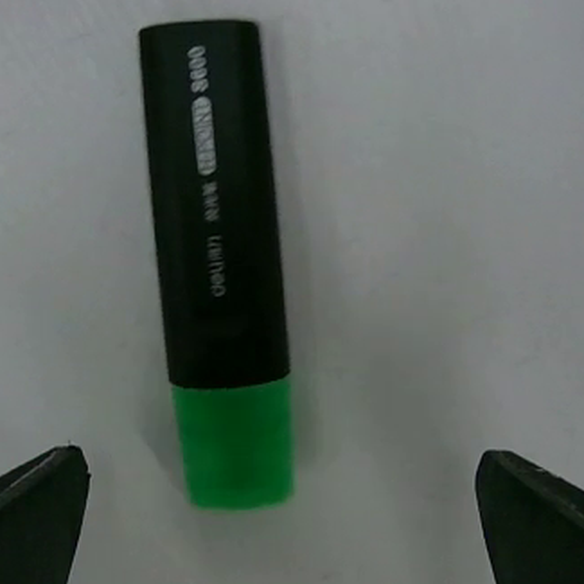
Find the left/right offset of the green-cap highlighter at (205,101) relative to the tips of the gripper. Report lengths in mm. Just the number. Count right as positive. -> -14
how far do the fingers have to go forward to get to the green-cap highlighter
Report lengths in mm. Just the number. -> 43
Distance from the jaw tips to the green cap along the approach axis (mm)? Just the number. -> 9
